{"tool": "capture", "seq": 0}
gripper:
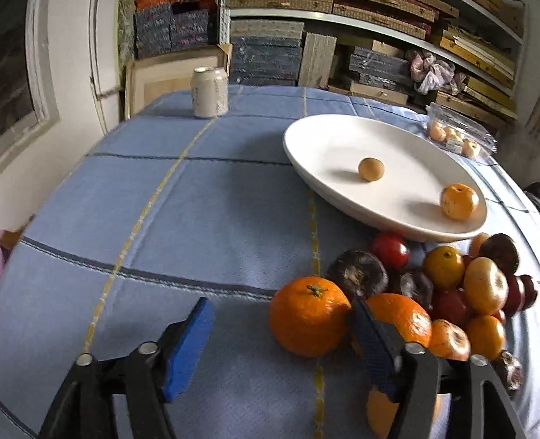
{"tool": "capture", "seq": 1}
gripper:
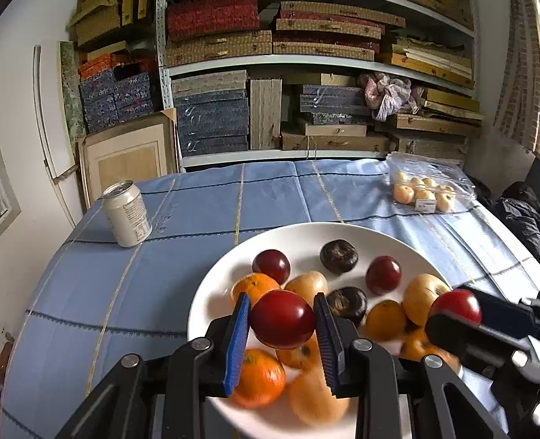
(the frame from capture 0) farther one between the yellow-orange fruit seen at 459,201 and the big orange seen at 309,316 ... the yellow-orange fruit
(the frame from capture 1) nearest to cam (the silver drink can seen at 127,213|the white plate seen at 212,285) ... the white plate
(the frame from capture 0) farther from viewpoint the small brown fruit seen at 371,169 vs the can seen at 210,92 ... the can
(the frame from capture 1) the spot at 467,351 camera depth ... 0.06 metres
